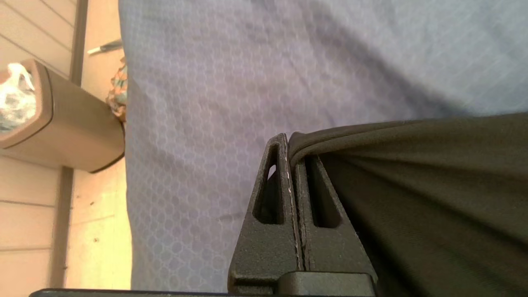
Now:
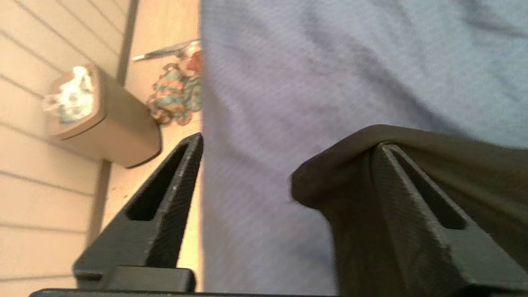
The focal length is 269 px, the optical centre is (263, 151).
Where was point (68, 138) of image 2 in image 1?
[11, 146]
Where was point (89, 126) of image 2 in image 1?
[34, 131]
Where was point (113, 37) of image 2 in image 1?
[60, 29]
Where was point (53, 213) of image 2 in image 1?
[5, 231]
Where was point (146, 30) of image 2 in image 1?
[99, 20]
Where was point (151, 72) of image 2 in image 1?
[109, 66]
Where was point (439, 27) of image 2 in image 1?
out of view
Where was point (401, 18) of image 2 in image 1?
out of view
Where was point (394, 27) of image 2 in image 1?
out of view
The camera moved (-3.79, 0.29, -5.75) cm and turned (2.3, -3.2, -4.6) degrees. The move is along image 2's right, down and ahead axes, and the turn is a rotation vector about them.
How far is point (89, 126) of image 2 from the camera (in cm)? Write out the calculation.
Same point in image 1: (34, 131)
Lens distortion: small
With the camera's turn undone = (34, 131) rotated by (-2.3, 3.2, 4.6) degrees = (61, 126)
Shift in x = 61 - 89 = -28 px
Pixels from centre = 61 - 263 = -202 px
Depth = (focal length * move right - pixels from centre * move ahead) / shift = (269 * (-3.79) - (-202) * (-5.75)) / (-28) = (-1019.51 - 1161.5) / (-28) = -2181.01 / (-28) = 77.9 cm
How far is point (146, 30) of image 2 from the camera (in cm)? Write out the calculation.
Same point in image 1: (99, 20)
Lens distortion: small
With the camera's turn undone = (99, 20) rotated by (-2.3, 3.2, 4.6) degrees = (132, 25)
Shift in x = 132 - 146 = -14 px
Pixels from centre = 132 - 263 = -131 px
Depth = (focal length * move right - pixels from centre * move ahead) / shift = (269 * (-3.79) - (-131) * (-5.75)) / (-14) = (-1019.51 - 753.25) / (-14) = -1772.76 / (-14) = 126.6 cm
